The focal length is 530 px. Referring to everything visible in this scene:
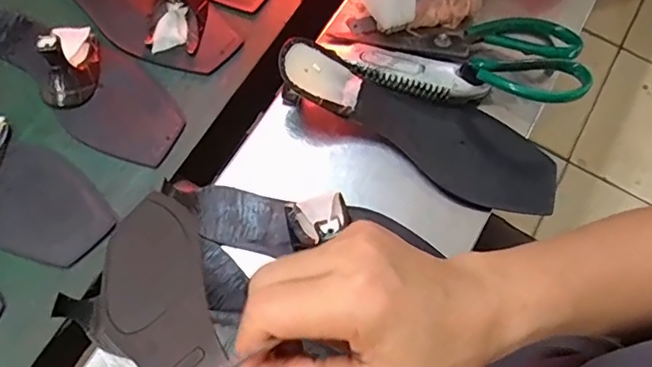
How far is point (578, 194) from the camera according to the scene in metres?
1.330

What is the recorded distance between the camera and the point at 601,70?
59.75 inches

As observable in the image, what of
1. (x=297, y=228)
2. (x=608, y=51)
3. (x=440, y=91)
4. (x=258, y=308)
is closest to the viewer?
(x=258, y=308)

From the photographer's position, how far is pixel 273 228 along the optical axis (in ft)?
1.294

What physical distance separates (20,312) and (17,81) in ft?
0.650

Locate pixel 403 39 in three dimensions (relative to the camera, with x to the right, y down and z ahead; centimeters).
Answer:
(6.6, -12.2, 44.8)

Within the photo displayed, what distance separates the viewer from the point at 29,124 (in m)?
0.439

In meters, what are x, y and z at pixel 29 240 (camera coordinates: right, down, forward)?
(-0.229, 0.044, 0.407)

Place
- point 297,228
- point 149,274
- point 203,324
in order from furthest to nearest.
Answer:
point 297,228 → point 149,274 → point 203,324

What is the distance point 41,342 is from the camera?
0.386m

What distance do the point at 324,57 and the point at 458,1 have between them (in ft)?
0.448

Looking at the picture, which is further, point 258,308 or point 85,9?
point 85,9

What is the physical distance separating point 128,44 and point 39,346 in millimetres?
259

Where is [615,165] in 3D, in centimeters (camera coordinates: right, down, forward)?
(75.1, -4.6, 136.4)

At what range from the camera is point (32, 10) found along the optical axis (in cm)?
48.4

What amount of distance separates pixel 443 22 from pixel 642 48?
1.324 m

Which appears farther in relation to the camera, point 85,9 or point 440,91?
point 85,9

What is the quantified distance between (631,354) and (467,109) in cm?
23.6

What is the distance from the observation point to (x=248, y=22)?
1.576ft

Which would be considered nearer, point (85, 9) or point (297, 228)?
point (297, 228)

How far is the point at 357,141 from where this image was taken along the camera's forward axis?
433mm

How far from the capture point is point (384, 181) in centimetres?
41.8
